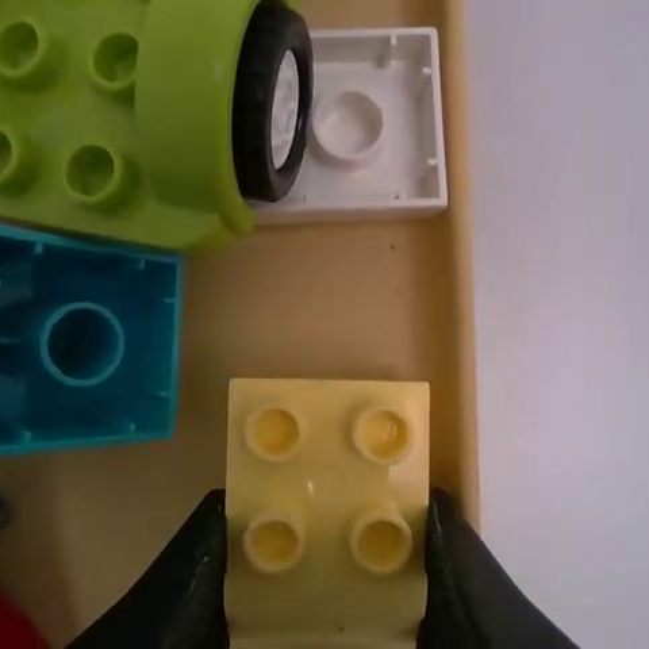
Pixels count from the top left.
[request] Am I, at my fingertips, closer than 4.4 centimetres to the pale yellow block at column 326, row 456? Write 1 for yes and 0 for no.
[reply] 1
